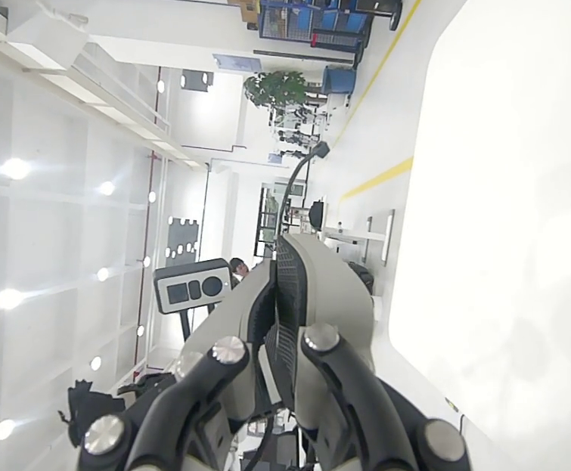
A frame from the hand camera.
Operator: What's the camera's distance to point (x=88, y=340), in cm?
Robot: Depth: 599cm.
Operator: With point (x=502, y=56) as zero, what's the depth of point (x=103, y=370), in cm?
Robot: About 599cm further away.
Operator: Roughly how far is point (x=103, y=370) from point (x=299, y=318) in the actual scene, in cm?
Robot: About 779cm apart.
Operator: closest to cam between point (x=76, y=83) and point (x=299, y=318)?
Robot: It looks like point (x=299, y=318) is nearer.
